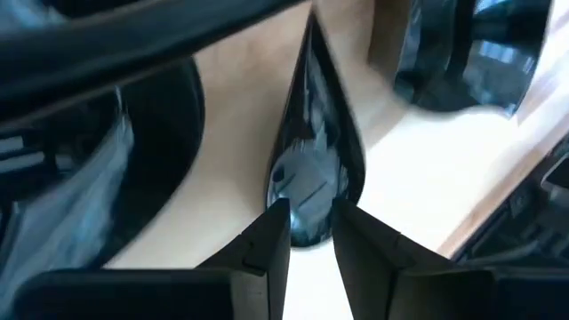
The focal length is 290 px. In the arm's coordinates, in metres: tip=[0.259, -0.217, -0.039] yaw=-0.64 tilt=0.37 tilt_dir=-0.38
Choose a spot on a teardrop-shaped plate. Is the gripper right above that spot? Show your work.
Teardrop-shaped plate: at (310, 169)
Spot straight below the gripper: (299, 200)
Error right in the picture ~ 0.005 m
Error up in the picture ~ 0.014 m
Picture right, in the arm's axes = (cos(yaw), sin(yaw)) = (cos(-0.64), sin(-0.64)) = (0.802, -0.597)
Picture up, in the arm's axes = (-sin(yaw), cos(yaw)) = (0.597, 0.802)
Move = error right * picture right + error up * picture up = 0.005 * (0.802, -0.597) + 0.014 * (0.597, 0.802) = (0.012, 0.008) m
Target = tip + move = (0.259, -0.217) + (0.012, 0.008) = (0.271, -0.209) m
Length of the move = sqrt(0.012**2 + 0.008**2) = 0.014 m
Lined up (within 0.02 m)? 0.014 < 0.02, so yes
